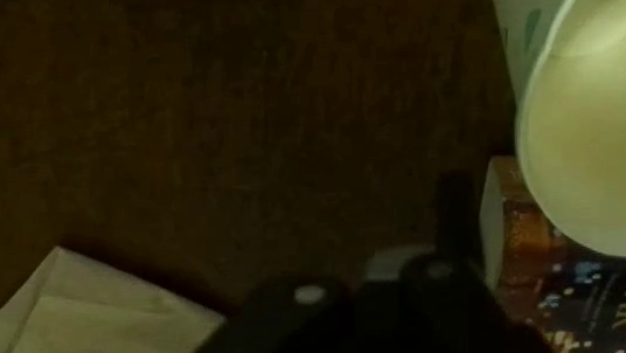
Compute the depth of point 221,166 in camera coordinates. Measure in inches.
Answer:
14.2 in.
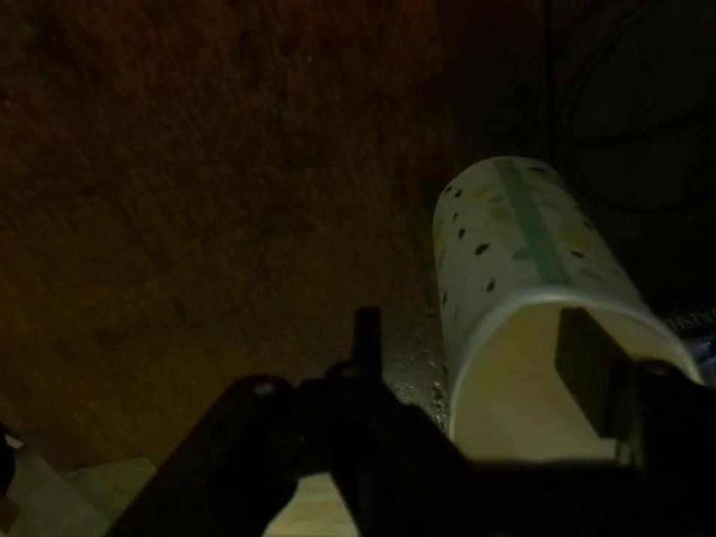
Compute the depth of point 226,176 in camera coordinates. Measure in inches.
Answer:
9.1 in.
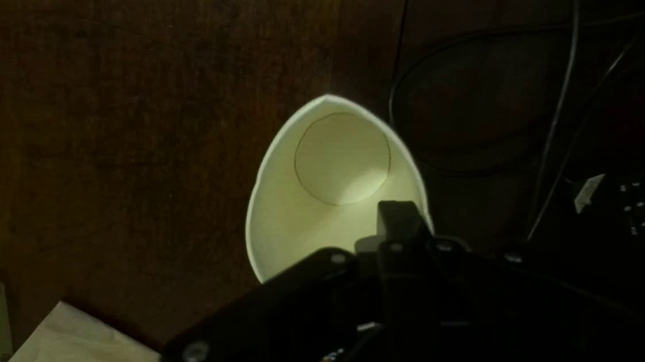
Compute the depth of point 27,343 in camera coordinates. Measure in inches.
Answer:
13.0 in.
